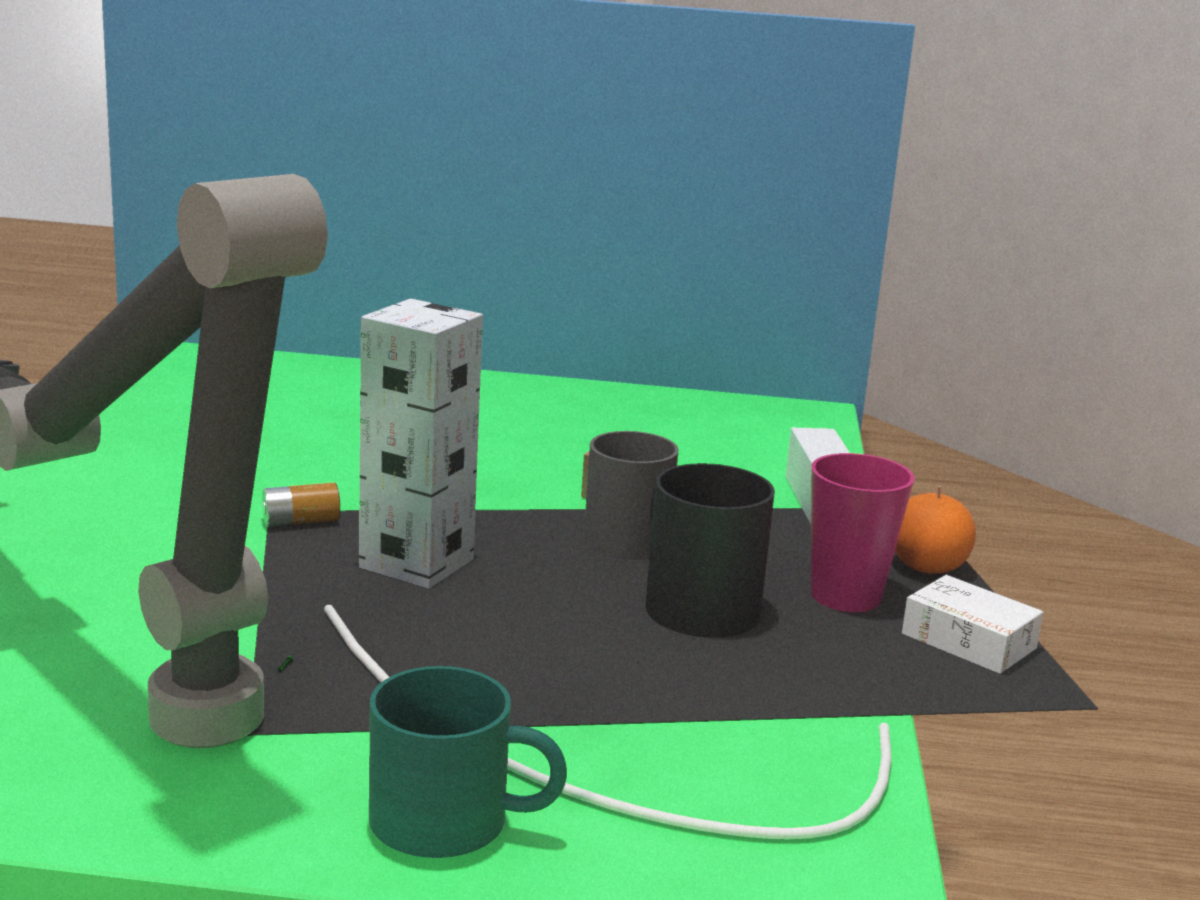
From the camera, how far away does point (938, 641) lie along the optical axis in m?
1.15

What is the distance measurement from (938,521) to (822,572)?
0.12 m

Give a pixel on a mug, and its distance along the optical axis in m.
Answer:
(624,491), 1.239 m

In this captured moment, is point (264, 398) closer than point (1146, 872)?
Yes

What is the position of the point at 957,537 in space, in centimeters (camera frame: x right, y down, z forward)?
(29.3, 7.2, 124.0)

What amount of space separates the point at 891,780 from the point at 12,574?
2.230ft

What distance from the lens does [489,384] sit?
65.59 inches

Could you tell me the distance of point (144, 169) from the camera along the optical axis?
1668 millimetres

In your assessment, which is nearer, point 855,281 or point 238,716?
point 238,716

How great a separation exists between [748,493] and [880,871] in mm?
367

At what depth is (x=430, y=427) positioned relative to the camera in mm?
1138

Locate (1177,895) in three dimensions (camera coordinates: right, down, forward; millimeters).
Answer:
(883, 681, 2312)

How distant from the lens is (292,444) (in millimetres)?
1460

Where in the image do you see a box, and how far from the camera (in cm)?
(972, 623), 112.2 cm

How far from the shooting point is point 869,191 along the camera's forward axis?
5.249 ft

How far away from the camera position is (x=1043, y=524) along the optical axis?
11.991ft

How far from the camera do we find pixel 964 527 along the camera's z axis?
4.082 ft

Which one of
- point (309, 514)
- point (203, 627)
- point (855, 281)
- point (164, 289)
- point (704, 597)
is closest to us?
point (164, 289)

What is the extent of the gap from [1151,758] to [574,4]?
180.9 cm
